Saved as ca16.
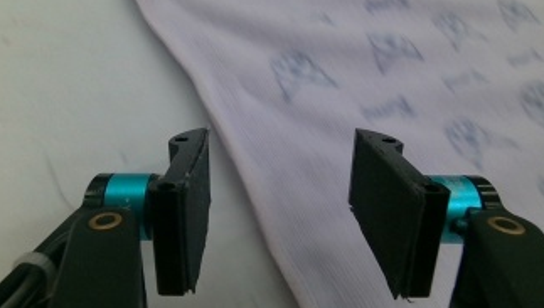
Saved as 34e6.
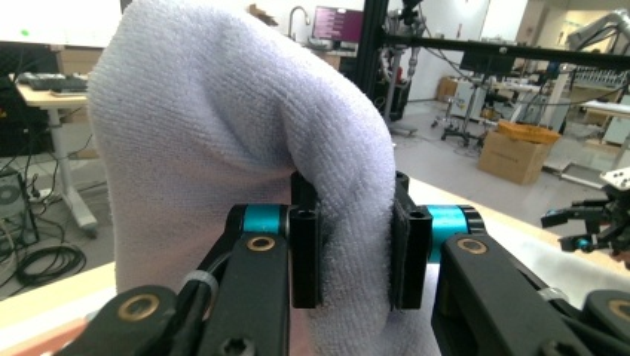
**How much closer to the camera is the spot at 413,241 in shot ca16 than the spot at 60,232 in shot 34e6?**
139.9cm.

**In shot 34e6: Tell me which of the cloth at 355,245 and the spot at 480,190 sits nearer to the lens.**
The cloth at 355,245.

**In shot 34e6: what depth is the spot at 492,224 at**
66.4cm.

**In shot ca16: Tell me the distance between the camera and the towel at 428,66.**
18.6cm.

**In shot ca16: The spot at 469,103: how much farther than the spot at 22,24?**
4.2cm.

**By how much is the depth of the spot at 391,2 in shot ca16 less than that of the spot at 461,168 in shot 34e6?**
273.3cm.

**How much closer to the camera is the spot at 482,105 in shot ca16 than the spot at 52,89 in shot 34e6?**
127.2cm.

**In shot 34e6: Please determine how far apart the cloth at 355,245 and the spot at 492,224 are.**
68.8cm.

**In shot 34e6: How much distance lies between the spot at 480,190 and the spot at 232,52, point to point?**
273.2cm.

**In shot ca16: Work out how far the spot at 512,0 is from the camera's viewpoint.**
24.5cm.

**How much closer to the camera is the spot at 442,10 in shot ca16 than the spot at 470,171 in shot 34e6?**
266.5cm.

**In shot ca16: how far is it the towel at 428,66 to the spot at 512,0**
11.4cm.

